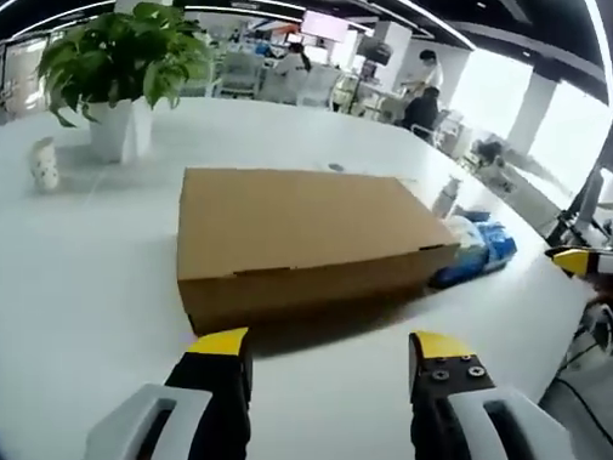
Prompt: Tell me how far into the scene point x=380, y=157 sits, measured from the camera. Measure in centimeters.
Response: 71.9

Prompt: what depth is point x=140, y=50 at
Measure in centimeters.
Response: 27.9

Prompt: Depth reading at point x=327, y=112? Measure in centimeters.
Response: 104.1

Prompt: what's the real distance point x=327, y=112 to point x=375, y=30
Measure in centimeters.
Response: 606.8

Prompt: Point x=154, y=215 further away than point x=510, y=157?
Response: No.

